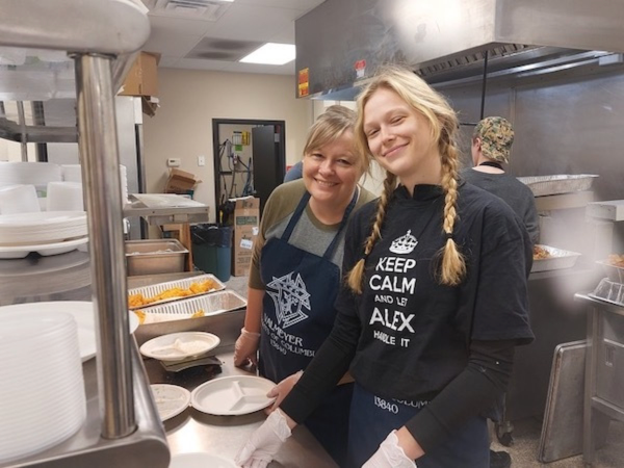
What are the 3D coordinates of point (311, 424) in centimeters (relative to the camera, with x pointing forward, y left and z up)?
(154, 0, -58)

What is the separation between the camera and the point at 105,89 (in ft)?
1.40

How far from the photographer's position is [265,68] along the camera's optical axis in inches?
256

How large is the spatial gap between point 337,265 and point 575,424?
1.84 meters

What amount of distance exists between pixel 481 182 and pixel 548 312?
0.84m

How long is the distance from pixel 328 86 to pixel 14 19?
322 cm

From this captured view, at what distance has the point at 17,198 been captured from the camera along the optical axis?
4.64ft

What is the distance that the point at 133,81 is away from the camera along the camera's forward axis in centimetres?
434

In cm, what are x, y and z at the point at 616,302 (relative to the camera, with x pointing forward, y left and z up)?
(226, -136, -30)

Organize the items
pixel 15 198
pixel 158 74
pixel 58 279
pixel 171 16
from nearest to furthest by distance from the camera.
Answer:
pixel 58 279
pixel 15 198
pixel 171 16
pixel 158 74

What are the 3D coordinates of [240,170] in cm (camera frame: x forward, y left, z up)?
(796, 112, 101)

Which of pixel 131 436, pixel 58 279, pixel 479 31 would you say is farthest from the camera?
pixel 479 31

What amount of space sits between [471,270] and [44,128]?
6.28 feet

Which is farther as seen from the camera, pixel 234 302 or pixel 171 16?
pixel 171 16

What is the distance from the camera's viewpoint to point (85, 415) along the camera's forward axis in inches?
18.5

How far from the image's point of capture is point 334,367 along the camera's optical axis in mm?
1341

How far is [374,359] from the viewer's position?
3.96 ft

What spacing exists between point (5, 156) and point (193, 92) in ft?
9.18

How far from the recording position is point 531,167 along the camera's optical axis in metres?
3.13

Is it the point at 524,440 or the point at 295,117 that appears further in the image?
the point at 295,117

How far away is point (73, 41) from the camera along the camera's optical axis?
0.40 meters

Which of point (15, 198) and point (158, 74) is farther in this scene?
point (158, 74)

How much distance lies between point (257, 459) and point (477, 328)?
1.87 ft
